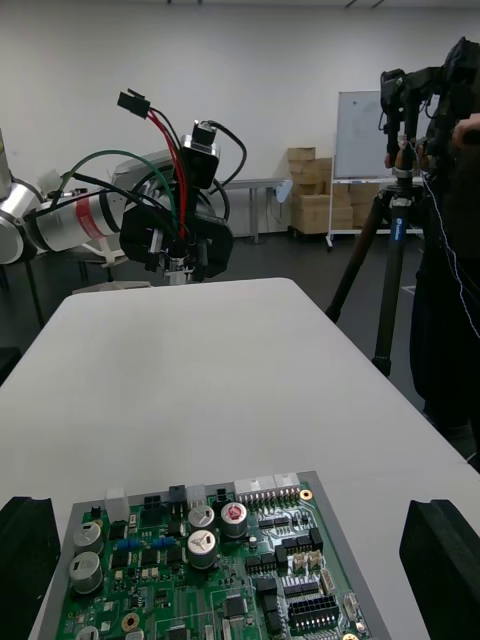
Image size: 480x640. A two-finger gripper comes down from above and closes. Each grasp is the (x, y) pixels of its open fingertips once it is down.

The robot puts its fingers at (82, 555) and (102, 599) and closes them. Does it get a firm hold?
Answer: No

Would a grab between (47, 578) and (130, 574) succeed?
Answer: Yes

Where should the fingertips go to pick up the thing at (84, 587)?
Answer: [[49, 578], [127, 578]]

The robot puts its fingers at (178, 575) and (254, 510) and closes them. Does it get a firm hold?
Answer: Yes

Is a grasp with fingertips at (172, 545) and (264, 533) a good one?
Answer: Yes

